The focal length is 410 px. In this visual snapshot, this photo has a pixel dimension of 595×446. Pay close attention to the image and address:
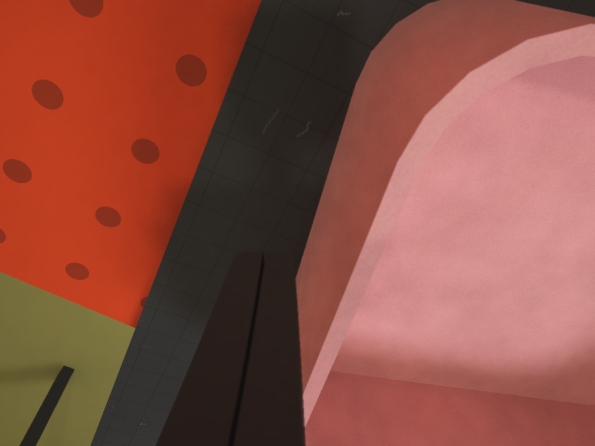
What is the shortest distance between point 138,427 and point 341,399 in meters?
0.144

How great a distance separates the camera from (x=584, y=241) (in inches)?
7.38

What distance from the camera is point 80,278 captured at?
0.200 m

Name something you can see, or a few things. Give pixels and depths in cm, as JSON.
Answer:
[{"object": "bin", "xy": [462, 240], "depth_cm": 18.6}]

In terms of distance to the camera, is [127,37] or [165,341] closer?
[127,37]

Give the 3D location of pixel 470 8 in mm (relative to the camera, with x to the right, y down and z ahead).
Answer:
(48, -60, 113)

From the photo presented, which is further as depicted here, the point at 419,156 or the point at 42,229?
the point at 42,229

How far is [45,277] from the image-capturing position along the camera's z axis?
0.654 ft

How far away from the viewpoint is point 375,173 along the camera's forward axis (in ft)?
0.353

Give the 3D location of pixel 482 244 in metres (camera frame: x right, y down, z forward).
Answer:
(0.085, 0.010, 0.187)

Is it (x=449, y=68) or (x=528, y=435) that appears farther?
(x=528, y=435)

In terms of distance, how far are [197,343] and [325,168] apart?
12.6 cm

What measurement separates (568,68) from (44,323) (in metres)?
1.379

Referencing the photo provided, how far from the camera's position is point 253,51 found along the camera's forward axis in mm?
142

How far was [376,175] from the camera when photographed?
0.347 feet

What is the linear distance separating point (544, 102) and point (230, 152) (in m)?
0.120

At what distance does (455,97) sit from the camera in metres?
0.085

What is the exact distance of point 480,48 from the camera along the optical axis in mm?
88
